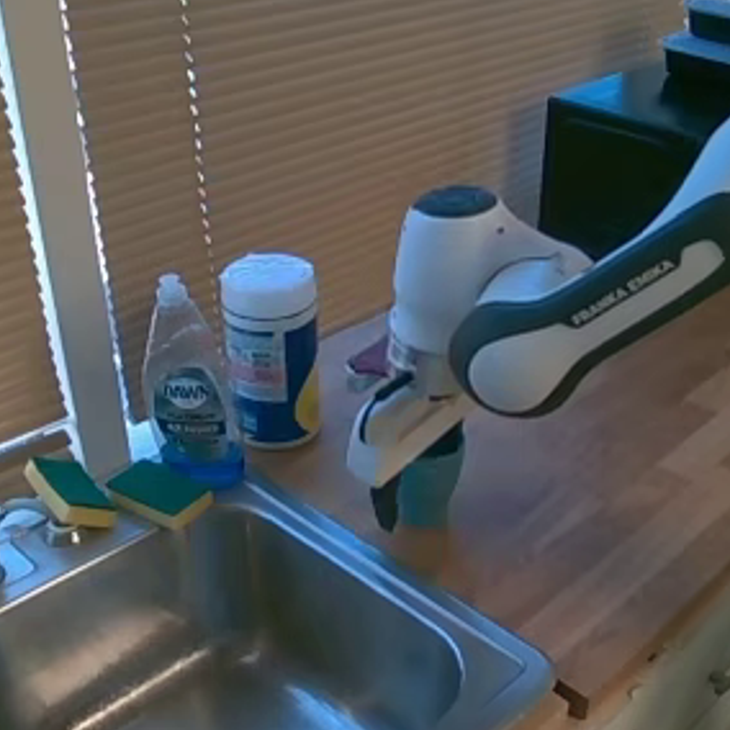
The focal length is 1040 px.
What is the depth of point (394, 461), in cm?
94.2
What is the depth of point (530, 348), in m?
0.768
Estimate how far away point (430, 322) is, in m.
0.887
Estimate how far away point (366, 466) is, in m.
0.926
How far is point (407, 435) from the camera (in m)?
0.941
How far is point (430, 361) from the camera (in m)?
0.905
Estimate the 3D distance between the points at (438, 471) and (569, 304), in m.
0.367
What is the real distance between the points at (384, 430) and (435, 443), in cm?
17.0
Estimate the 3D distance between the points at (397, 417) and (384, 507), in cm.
13.7
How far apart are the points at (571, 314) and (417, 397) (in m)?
0.214
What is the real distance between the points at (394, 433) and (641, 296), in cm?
27.0
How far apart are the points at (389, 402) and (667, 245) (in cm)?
29.6
